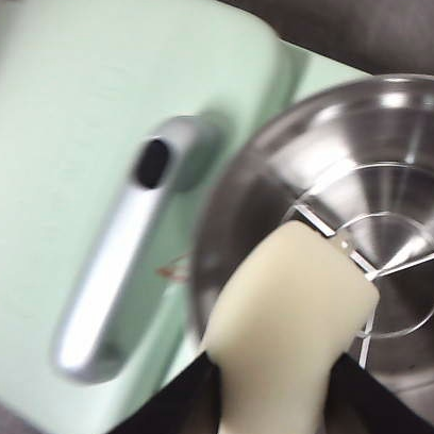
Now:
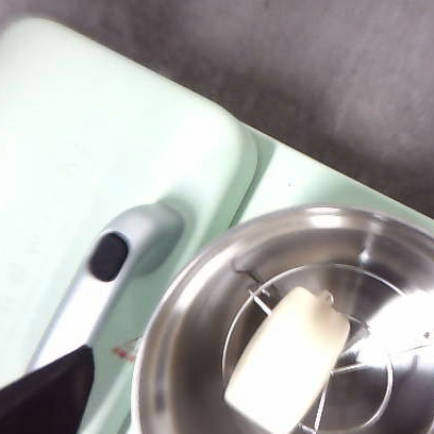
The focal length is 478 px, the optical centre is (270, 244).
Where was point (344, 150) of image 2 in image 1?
[377, 67]
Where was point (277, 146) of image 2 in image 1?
[311, 55]
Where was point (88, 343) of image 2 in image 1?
[138, 252]
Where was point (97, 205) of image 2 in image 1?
[135, 126]
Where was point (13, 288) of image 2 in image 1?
[59, 218]
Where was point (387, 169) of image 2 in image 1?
hidden
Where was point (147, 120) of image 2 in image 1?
[178, 35]
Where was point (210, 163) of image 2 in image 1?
[244, 71]
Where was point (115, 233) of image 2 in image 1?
[158, 139]
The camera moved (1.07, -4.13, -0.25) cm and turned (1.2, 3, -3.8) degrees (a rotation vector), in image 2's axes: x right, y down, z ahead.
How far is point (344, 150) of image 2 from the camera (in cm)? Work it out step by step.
Same point in image 1: (377, 67)
Lens distortion: small
Corrected for the turn = (377, 67) rotated by (-1.2, -3, 3.8) degrees = (361, 87)
Disparity in y = 87 − 150 = -63 px
Pixels from centre = 87 − 244 = -157 px
Depth = (focal length × move down − pixels from centre × move ahead) / disparity = (478 × (-4.13) − (-157) × (-0.25)) / (-63) = (-1974.14 − 39.25) / (-63) = -2013.39 / (-63) = 32.0 cm
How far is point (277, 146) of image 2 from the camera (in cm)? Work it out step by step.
Same point in image 1: (311, 55)
Lens distortion: small
Corrected for the turn = (311, 55) rotated by (-1.2, -3, 3.8) degrees = (298, 69)
Disparity in y = 69 − 146 = -77 px
Pixels from centre = 69 − 244 = -175 px
Depth = (focal length × move down − pixels from centre × move ahead) / disparity = (478 × (-4.13) − (-175) × (-0.25)) / (-77) = (-1974.14 − 43.75) / (-77) = -2017.89 / (-77) = 26.2 cm
